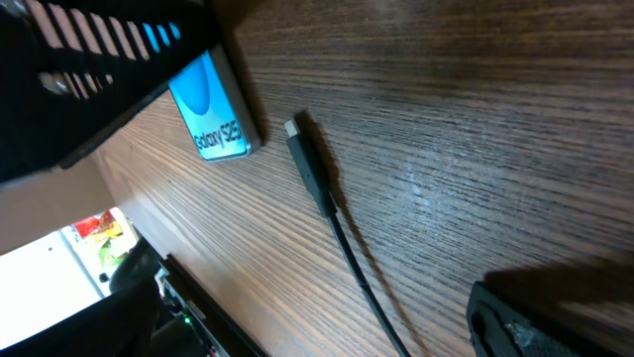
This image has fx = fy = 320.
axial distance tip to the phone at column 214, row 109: 0.08 metres.
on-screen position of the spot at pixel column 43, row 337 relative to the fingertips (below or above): Below.
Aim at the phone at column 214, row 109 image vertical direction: Up.
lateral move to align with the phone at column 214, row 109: Left by 0.05 metres.
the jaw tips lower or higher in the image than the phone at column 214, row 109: Lower.
